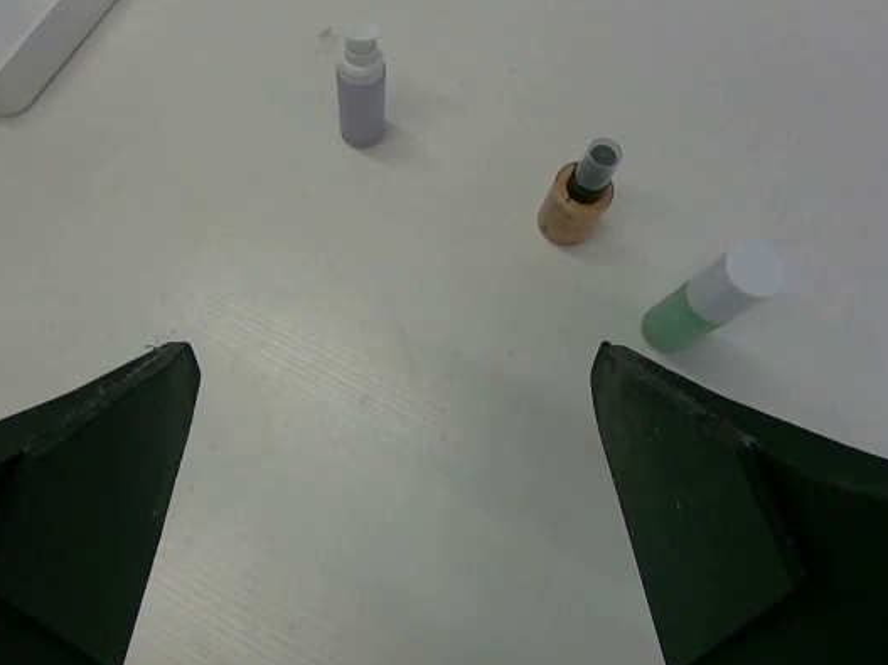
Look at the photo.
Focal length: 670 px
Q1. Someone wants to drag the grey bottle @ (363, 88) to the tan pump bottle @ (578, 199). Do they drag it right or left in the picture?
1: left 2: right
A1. 2

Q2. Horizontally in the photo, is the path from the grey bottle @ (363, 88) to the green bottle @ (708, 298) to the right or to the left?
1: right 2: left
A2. 1

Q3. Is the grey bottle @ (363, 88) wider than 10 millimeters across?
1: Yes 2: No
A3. 1

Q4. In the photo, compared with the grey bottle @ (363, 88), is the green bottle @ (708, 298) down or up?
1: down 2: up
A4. 1

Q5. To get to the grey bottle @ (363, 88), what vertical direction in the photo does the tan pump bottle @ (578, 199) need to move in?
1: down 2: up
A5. 2

